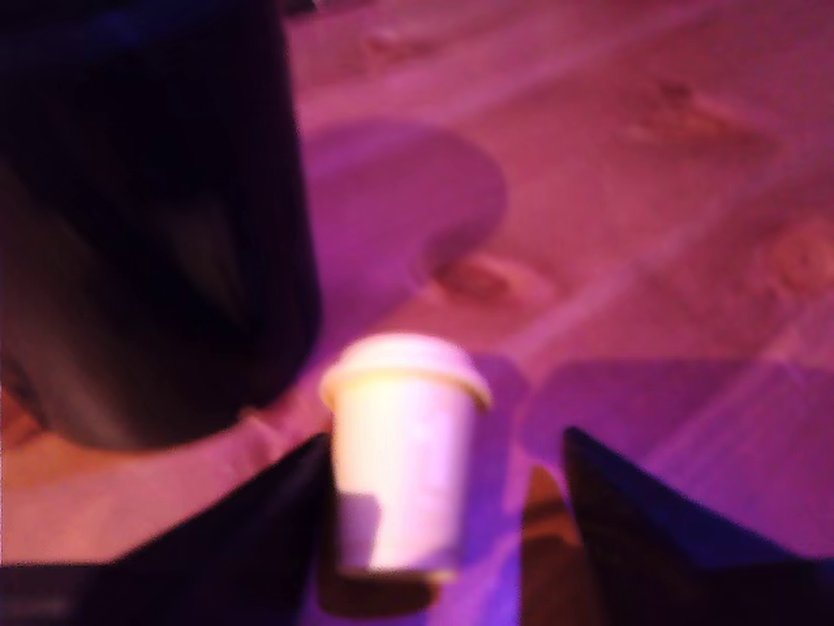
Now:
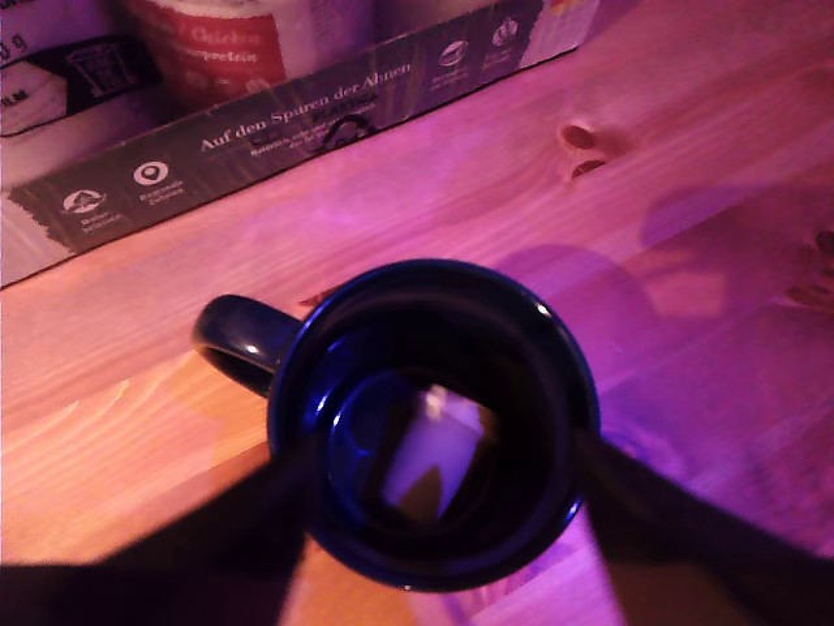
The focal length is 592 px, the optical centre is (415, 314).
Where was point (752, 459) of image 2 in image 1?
[645, 269]
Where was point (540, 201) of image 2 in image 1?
[346, 90]
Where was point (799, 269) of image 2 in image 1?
[645, 110]
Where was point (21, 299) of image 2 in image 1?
out of view
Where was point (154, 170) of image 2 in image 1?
out of view
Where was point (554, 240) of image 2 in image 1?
[365, 115]
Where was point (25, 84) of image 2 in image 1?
out of view
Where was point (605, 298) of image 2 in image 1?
[430, 153]
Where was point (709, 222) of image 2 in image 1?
[536, 87]
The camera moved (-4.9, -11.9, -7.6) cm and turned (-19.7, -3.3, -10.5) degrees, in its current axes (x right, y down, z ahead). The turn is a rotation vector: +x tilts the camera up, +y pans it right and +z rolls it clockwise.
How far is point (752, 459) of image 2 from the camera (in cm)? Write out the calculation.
Match in image 1: (645, 269)
Lens distortion: small
Without the rotation = (645, 269) rotated by (19.7, 3.3, 10.5) degrees = (730, 100)
Shift in y = 100 - 459 = -359 px
Pixels from centre = 100 - 314 = -214 px
Depth = (focal length * move down - pixels from centre * move ahead) / shift = (592 * (-11.9) - (-214) * (-7.6)) / (-359) = (-7044.8 - 1626.4) / (-359) = -8671.2 / (-359) = 24.2 cm
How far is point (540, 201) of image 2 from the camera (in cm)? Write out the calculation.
Match in image 1: (346, 90)
Lens distortion: small
Without the rotation = (346, 90) rotated by (19.7, 3.3, 10.5) degrees = (442, -196)
Shift in y = -196 - 201 = -397 px
Pixels from centre = -196 - 314 = -510 px
Depth = (focal length * move down - pixels from centre * move ahead) / shift = (592 * (-11.9) - (-510) * (-7.6)) / (-397) = (-7044.8 - 3876) / (-397) = -10920.8 / (-397) = 27.5 cm
